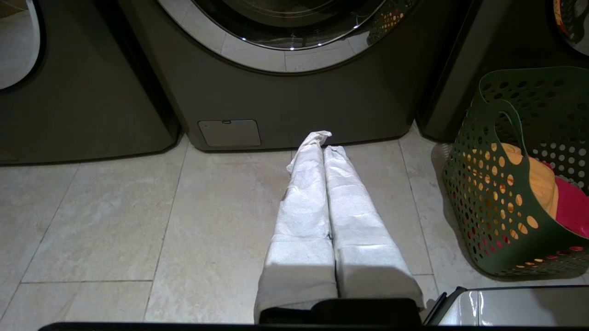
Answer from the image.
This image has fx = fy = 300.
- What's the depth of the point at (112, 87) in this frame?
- 71.0 centimeters.
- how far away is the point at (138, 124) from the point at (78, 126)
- 15.5 centimeters.
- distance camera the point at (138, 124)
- 81.5 centimeters.
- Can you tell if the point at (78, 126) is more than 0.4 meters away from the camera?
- Yes.
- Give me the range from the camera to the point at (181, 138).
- 96.5 centimeters.
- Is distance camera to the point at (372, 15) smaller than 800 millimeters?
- Yes.
